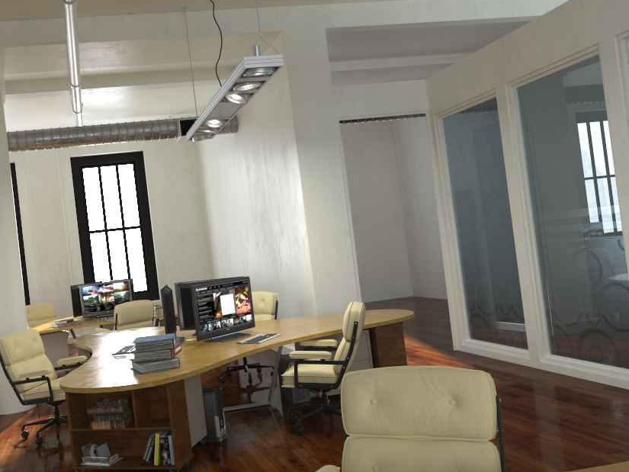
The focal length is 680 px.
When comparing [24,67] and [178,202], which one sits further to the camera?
[178,202]

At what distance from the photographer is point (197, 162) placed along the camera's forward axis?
14.8 m

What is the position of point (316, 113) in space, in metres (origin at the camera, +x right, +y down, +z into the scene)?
(0.01, -1.48, 8.34)

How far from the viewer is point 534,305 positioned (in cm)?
735

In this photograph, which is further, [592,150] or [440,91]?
[440,91]

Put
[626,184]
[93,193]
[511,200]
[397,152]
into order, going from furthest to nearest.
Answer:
[93,193]
[397,152]
[511,200]
[626,184]

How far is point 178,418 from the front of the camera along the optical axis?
4.78m

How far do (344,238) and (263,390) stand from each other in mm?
2119

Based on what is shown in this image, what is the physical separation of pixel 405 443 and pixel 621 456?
96.9 inches

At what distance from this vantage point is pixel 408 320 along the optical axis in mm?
12068

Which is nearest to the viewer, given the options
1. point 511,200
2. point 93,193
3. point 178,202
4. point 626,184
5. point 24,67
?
point 626,184

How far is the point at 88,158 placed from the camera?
14.2 m

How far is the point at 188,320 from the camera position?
6.95 metres

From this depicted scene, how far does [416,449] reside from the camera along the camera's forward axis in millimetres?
2768

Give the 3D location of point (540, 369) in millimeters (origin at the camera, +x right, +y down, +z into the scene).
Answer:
(2258, 1359, 7347)

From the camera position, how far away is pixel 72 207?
1384 cm

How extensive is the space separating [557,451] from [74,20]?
5569mm

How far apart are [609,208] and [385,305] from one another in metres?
8.78

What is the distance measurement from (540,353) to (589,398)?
1281mm

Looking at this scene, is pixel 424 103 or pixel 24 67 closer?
pixel 24 67

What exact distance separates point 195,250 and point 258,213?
4.80 metres

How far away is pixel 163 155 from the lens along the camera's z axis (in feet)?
47.7

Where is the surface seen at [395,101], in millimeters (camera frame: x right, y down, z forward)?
(978, -1678, 8676)
